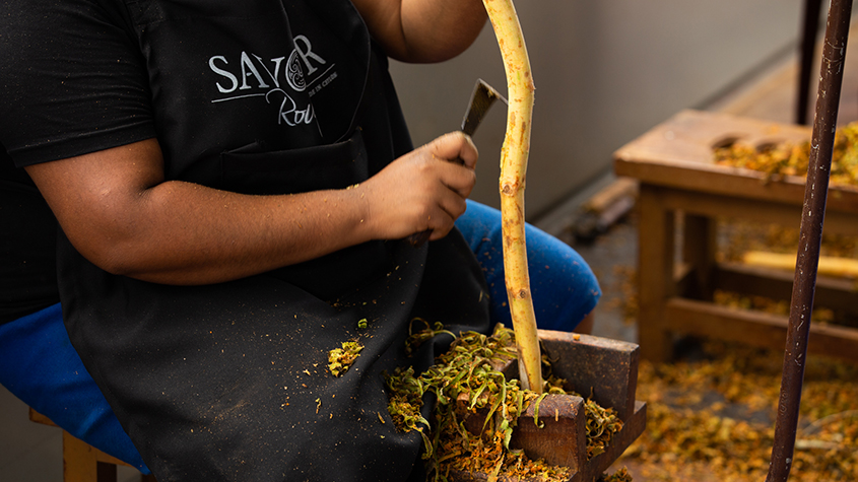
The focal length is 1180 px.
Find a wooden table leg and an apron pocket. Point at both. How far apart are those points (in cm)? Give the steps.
Wooden table leg: pixel (654, 275), depth ≈ 194.9 cm
Apron pocket: pixel (294, 167), depth ≈ 108.4 cm
Offset across the image ≈ 51.1 cm
Depth offset = 194.9 - 108.4 = 86.5 cm
Distance = sqrt(offset across the image^2 + depth offset^2) = sqrt(51.1^2 + 86.5^2) = 100.5 cm
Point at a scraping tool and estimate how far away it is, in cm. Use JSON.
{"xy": [469, 128], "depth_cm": 109.9}
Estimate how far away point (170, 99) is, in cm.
102.3
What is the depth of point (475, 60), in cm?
220.8
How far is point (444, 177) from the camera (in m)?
1.054
